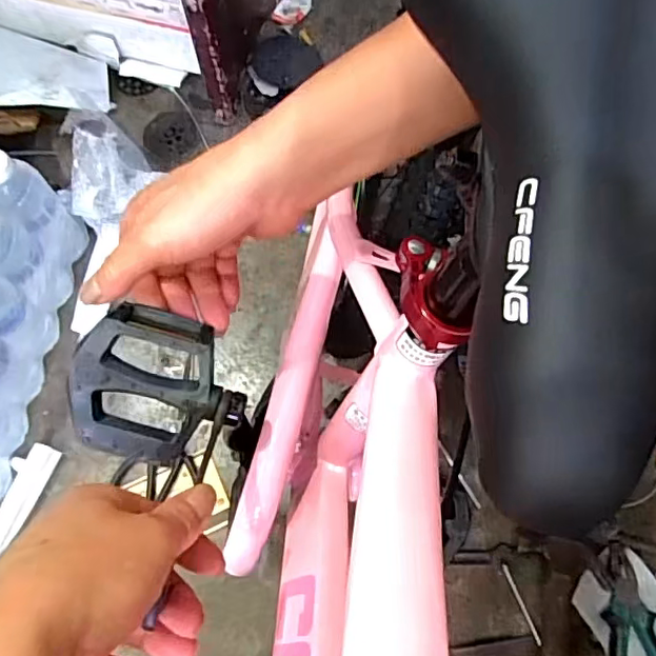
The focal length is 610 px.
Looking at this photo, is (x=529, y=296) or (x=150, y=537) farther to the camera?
(x=150, y=537)

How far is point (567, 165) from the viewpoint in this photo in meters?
0.173

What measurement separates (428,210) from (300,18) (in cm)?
68.4

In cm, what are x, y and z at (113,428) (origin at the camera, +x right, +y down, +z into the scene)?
(-13.3, 6.0, 37.7)

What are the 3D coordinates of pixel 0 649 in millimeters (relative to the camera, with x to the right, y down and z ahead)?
(-100, 97, 188)

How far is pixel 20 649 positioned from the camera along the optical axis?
191 mm

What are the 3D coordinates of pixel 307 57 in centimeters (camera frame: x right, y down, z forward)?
(-3.0, -41.0, 90.8)

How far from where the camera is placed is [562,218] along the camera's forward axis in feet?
0.553

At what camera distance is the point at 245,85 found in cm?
91.1

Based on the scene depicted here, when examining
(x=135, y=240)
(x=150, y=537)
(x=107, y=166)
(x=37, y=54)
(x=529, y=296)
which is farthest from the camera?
(x=37, y=54)

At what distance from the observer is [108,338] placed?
0.366 metres

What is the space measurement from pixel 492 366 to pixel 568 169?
0.197 ft

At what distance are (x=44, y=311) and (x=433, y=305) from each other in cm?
58.2

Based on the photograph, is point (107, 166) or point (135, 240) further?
point (107, 166)

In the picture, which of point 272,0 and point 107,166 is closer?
point 107,166

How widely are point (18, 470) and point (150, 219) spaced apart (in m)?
0.539

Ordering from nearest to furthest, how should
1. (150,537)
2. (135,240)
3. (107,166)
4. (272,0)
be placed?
(150,537), (135,240), (107,166), (272,0)

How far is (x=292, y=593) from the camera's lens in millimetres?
384

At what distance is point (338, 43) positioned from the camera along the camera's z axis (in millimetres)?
945

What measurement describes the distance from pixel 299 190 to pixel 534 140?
6.37 inches

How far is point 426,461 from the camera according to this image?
31.8cm

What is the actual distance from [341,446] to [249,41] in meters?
0.660

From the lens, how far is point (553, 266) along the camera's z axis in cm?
16.5
